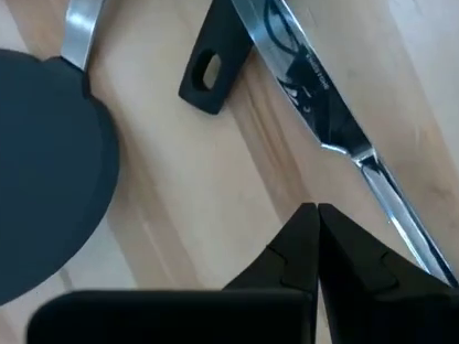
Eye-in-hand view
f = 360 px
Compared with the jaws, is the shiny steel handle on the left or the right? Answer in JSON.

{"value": "right"}

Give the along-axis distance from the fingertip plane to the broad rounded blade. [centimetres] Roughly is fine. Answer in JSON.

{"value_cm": 5}

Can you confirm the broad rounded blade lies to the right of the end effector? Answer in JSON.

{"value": false}

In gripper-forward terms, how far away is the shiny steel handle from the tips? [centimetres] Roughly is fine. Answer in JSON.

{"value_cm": 6}

